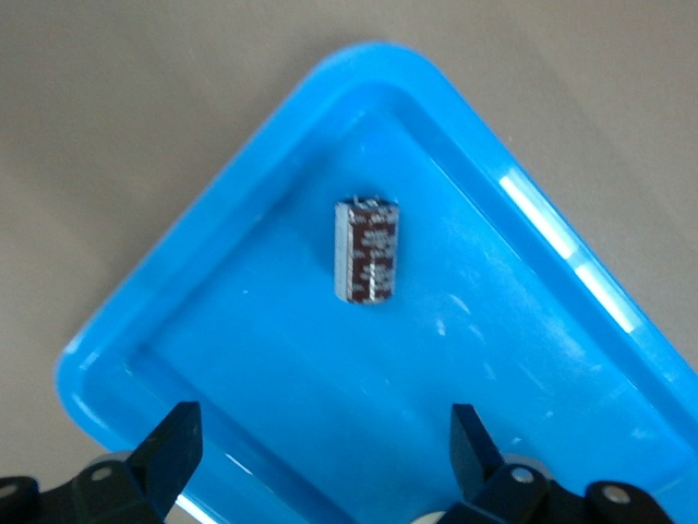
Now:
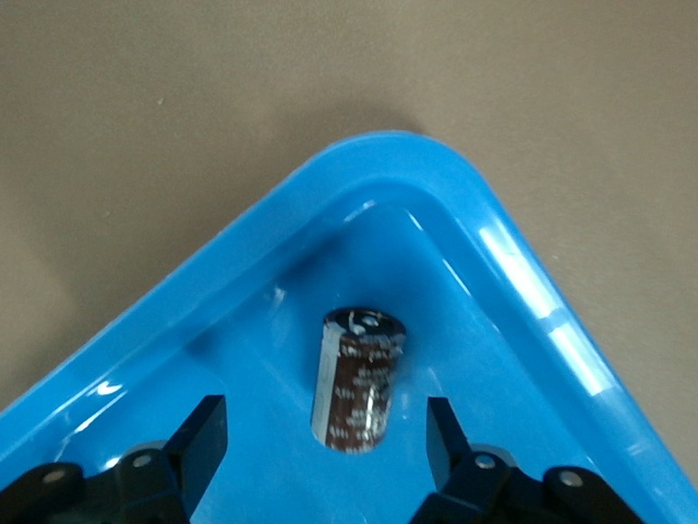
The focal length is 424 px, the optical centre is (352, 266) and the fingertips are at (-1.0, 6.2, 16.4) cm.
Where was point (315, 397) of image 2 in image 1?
[334, 264]
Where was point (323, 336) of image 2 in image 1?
[335, 215]
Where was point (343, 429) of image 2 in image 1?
[358, 284]
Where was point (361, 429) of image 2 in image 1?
[372, 282]
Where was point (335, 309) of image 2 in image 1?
[341, 199]
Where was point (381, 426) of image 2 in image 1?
[388, 281]
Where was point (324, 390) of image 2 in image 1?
[341, 256]
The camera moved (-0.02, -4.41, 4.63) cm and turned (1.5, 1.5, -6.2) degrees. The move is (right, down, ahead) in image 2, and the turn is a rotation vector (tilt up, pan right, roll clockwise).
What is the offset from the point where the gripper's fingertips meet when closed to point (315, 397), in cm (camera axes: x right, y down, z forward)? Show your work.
In image 1: (334, 264)
Lens distortion: small
Corrected for the turn = (334, 264) rotated by (-1.5, -1.5, 6.2) degrees = (323, 273)
Parallax in y = 273 - 397 = -124 px
Pixels from centre = 273 - 266 = 7 px
Depth = (focal length × move down - pixels from centre × move ahead) / parallax = (424 × (-4.41) - 7 × 4.63) / (-124) = (-1869.84 - 32.41) / (-124) = -1902.25 / (-124) = 15.3 cm
Right of the camera = (x - centre x) × depth / focal length = (315 - 352) × 15.3 / 424 = -1.3 cm
Down from the camera = (y - centre y) × depth / focal length = (397 - 266) × 15.3 / 424 = 4.7 cm
From the fingertips = (right, down, depth) - fingertips = (-1.3, 4.7, 15.3) - (-1.0, 6.2, 16.4) = (-0.3, -1.5, -1.1) cm
Would closing now pinch that exact spot? maybe
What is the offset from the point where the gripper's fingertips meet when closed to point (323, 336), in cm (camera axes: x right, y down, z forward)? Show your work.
In image 1: (335, 215)
Lens distortion: small
Corrected for the turn = (335, 215) rotated by (-1.5, -1.5, 6.2) degrees = (329, 224)
Parallax in y = 224 - 336 = -112 px
Pixels from centre = 224 - 266 = -42 px
Depth = (focal length × move down - pixels from centre × move ahead) / parallax = (424 × (-4.41) - (-42) × 4.63) / (-112) = (-1869.84 - (-194.46)) / (-112) = -1675.38 / (-112) = 15.0 cm
Right of the camera = (x - centre x) × depth / focal length = (323 - 352) × 15.0 / 424 = -1.0 cm
Down from the camera = (y - centre y) × depth / focal length = (336 - 266) × 15.0 / 424 = 2.5 cm
From the fingertips = (right, down, depth) - fingertips = (-1.0, 2.5, 15.0) - (-1.0, 6.2, 16.4) = (0.0, -3.7, -1.4) cm
Would closing now pinch that exact spot? no
